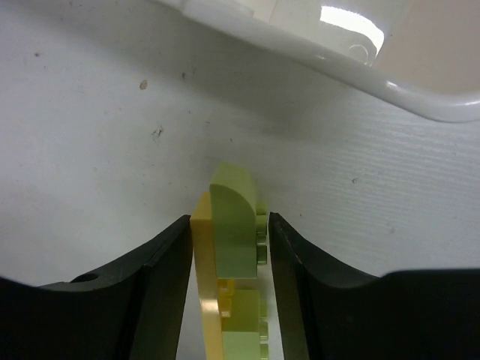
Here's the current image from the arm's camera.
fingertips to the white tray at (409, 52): 11.2 cm
